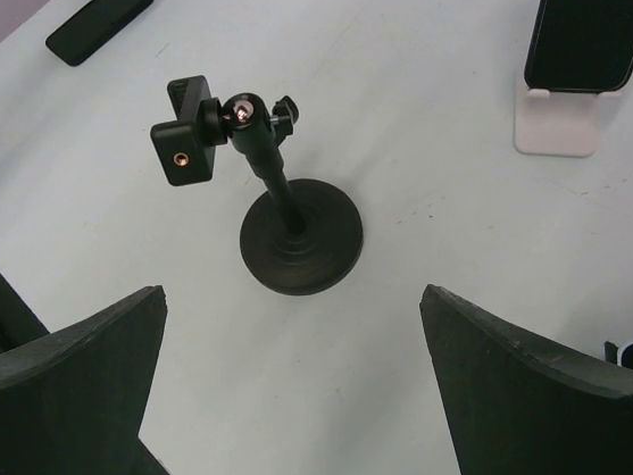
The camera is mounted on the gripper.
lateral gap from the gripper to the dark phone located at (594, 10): Right by 8.7 inches.
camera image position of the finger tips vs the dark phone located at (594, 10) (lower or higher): Lower.
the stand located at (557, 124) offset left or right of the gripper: Right by 9.4 inches.
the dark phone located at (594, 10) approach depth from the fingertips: 10.0 inches.
